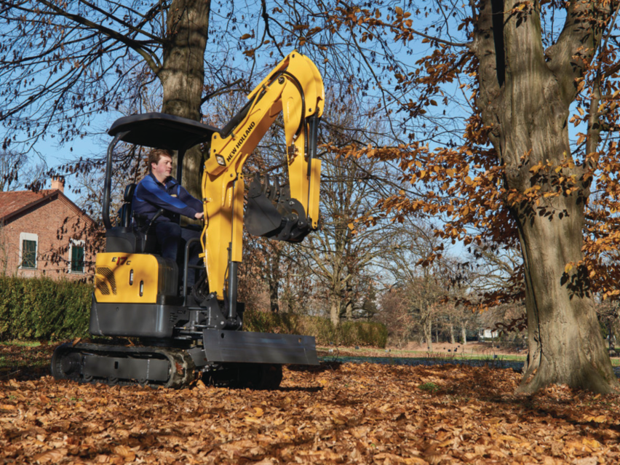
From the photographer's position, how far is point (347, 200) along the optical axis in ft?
94.8

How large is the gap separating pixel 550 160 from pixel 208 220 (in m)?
4.22

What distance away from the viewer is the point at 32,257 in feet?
104

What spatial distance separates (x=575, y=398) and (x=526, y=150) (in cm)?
303

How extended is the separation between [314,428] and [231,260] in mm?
2639

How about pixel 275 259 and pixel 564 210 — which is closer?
pixel 564 210

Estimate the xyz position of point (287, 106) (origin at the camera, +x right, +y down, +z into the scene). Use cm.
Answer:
(-24, -130, 643)

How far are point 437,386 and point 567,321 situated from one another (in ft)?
5.67

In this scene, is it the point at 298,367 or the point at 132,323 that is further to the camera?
the point at 298,367

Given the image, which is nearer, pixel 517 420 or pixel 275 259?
pixel 517 420

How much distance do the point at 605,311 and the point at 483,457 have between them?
29.2 m

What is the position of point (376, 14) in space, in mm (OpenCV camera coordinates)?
(933, -3057, 8793)

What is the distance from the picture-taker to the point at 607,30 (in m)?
8.19

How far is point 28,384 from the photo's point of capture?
6.43 meters

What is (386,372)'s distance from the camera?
31.0 feet

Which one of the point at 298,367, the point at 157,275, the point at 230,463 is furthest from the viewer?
the point at 298,367

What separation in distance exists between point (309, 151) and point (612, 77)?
493cm

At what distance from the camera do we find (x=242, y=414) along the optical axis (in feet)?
15.7

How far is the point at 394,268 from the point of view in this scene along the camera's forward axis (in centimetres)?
3156

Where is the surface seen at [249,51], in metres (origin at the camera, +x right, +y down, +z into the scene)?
(-1.08, -3.26, 11.21)

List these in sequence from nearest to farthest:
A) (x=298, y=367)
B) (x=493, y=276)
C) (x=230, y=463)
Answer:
(x=230, y=463)
(x=298, y=367)
(x=493, y=276)

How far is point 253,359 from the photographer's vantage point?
6140mm

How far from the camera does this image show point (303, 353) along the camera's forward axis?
6.49 metres
